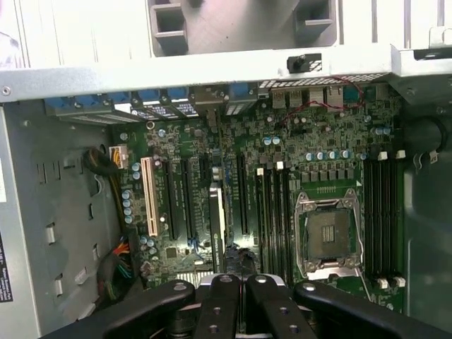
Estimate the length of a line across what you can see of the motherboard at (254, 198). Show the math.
Actual span ~ 31.9 cm
Endpoints: (123, 199), (403, 198)
Apparent span = sqrt((403 - 123)**2 + (199 - 198)**2) = 280 px
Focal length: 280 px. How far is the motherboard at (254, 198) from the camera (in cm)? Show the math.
Distance = focal length * actual span / apparent span = 280 * 31.9 / 280 = 31.9 cm
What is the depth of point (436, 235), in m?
0.278
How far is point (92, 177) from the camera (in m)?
0.264
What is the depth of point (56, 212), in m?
0.203
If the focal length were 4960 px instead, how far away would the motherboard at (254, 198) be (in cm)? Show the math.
Distance = focal length * actual span / apparent span = 4960 * 31.9 / 280 = 565.1 cm
